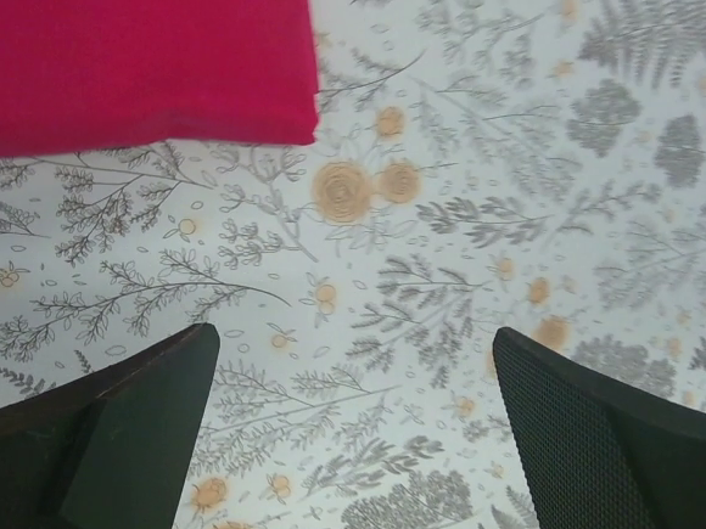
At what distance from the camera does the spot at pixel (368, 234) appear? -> 0.315 m
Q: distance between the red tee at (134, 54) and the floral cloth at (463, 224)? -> 0.227 m
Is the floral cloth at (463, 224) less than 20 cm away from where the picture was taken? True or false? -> false
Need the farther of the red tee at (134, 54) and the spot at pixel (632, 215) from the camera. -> the spot at pixel (632, 215)
